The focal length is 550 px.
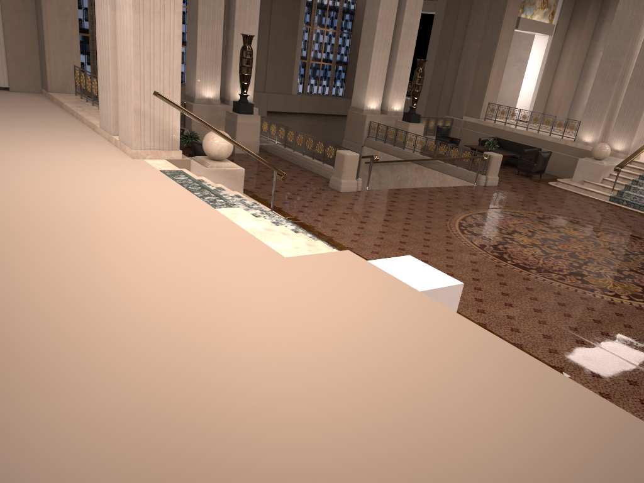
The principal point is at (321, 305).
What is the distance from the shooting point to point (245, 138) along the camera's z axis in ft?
46.7

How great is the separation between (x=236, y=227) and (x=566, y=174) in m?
14.7

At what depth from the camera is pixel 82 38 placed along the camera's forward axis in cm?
1901

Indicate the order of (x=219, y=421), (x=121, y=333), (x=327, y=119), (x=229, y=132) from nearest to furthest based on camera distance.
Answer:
(x=219, y=421) < (x=121, y=333) < (x=229, y=132) < (x=327, y=119)

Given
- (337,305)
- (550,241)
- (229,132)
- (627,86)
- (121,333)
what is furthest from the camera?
(627,86)

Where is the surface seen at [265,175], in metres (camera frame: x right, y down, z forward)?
(-1.28, -2.93, 12.49)

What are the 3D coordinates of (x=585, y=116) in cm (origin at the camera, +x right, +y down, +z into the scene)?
(799, -574, 1682)

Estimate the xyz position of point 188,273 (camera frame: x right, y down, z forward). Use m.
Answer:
(-1.11, -0.26, 4.62)

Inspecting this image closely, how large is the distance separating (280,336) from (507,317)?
4.16 metres

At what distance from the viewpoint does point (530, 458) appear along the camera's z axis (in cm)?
300

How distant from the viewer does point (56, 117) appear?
1019 cm

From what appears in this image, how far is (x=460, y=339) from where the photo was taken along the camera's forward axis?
4.17 meters

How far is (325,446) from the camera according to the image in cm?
287

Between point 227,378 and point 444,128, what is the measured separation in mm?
17586

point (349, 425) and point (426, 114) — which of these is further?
point (426, 114)

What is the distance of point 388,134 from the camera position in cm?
1730

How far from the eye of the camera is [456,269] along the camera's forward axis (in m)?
8.48

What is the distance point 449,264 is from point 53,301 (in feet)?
20.2

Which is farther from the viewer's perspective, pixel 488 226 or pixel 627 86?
pixel 627 86

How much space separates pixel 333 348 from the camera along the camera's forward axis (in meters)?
3.81

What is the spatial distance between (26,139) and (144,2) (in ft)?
9.04

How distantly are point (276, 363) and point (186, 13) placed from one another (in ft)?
68.6

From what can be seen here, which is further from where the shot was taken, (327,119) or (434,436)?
(327,119)
